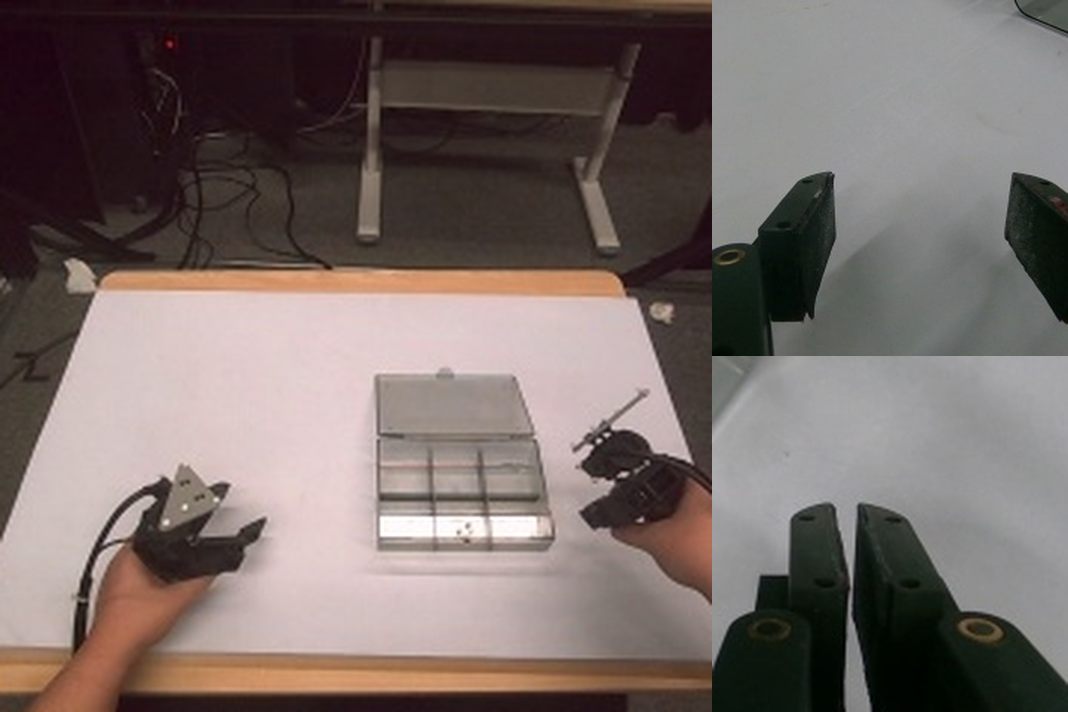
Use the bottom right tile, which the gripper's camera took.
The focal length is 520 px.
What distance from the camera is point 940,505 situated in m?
0.14

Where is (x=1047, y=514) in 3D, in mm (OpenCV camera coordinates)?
(42, -5, 150)

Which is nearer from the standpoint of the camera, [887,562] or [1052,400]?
[887,562]

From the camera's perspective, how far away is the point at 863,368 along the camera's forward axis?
0.450ft

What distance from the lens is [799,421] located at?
0.444 ft

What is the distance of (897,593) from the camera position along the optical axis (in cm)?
7.4

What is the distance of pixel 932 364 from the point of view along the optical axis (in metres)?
0.14

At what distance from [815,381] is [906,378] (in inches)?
0.94

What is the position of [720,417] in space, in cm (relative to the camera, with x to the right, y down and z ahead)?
(-4.5, -3.1, 13.2)

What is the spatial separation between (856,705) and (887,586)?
8.3 centimetres

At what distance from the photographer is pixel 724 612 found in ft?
0.45

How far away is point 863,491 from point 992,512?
0.04 m

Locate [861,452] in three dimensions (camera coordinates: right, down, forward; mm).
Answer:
(-8, -22, 139)

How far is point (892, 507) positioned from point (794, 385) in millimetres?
42

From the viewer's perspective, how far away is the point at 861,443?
13.9 centimetres

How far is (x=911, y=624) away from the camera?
0.07 meters

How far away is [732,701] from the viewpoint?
0.06 m

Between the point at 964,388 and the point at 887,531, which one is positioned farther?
the point at 964,388

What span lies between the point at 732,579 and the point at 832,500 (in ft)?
0.11

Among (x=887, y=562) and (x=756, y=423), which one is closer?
(x=887, y=562)

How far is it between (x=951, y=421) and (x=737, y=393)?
0.06m
